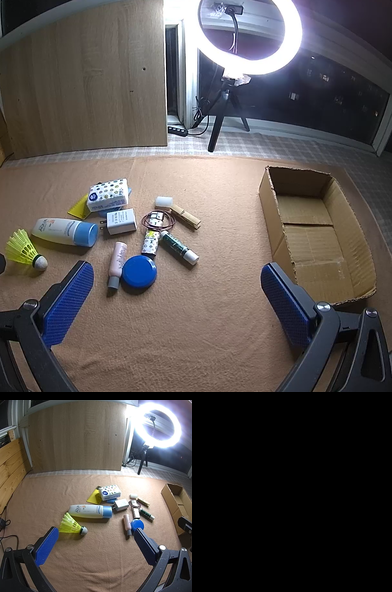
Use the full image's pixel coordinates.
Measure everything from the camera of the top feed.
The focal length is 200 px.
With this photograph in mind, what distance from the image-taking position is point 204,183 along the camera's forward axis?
411 mm

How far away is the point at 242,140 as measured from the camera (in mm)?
561

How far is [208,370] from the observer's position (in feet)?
0.57

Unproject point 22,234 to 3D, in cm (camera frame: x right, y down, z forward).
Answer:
(-29.4, 6.4, 23.8)

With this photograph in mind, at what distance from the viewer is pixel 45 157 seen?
0.48 m

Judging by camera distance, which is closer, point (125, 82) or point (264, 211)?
point (264, 211)

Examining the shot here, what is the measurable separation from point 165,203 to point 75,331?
264mm

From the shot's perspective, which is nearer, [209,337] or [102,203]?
[209,337]

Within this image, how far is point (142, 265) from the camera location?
10.35 inches

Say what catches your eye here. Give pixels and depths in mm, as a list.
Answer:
- tripod (225, 95): 456 mm
- glue stick (178, 247): 288 mm
- open cardboard box (317, 236): 321 mm
- blue lid (139, 271): 256 mm
- clothespin (185, 216): 333 mm
- patterned tube (152, 239): 299 mm

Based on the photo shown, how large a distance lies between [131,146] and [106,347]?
0.47 m

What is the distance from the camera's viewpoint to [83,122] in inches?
17.87

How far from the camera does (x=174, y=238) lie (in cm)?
29.9

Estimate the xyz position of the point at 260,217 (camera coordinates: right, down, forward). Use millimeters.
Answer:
(120, 40, 353)

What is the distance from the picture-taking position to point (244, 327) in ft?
0.71

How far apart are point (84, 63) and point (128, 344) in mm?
591

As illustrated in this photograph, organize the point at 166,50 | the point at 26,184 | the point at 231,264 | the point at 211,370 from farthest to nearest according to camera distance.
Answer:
the point at 166,50 → the point at 26,184 → the point at 231,264 → the point at 211,370

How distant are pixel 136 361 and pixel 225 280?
0.17 m
